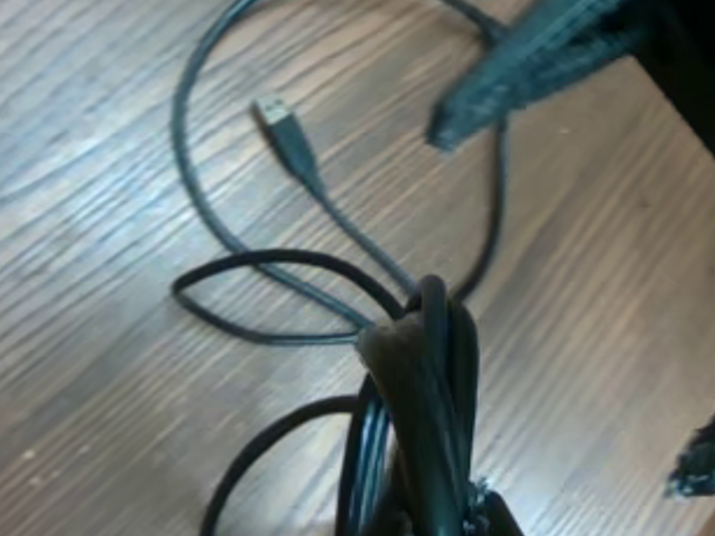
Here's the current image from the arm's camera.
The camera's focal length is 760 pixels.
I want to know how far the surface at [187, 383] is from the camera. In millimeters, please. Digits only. 330
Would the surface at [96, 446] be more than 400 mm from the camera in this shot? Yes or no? no
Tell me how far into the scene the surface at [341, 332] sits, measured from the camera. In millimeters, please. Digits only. 349
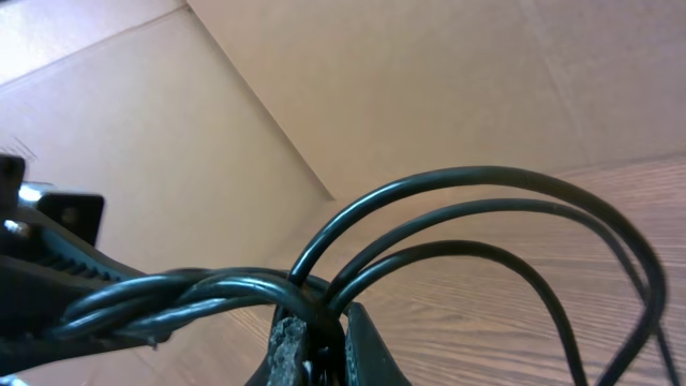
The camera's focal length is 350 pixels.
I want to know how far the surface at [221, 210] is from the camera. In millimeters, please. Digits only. 903
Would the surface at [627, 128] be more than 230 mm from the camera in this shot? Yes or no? yes
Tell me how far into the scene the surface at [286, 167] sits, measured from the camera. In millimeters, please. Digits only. 1010
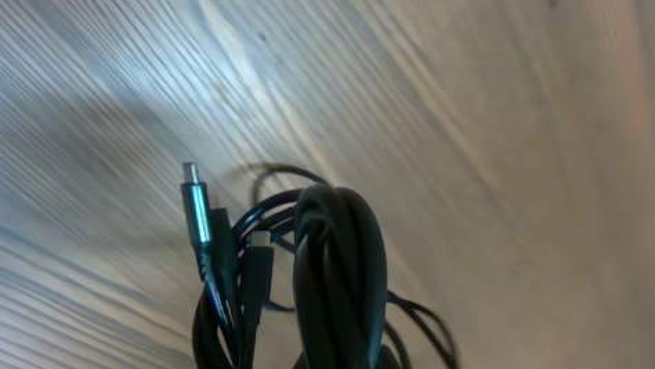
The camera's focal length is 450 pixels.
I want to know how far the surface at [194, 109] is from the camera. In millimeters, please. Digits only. 301
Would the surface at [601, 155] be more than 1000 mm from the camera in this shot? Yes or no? no
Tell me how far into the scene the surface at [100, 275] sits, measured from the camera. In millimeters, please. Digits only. 300
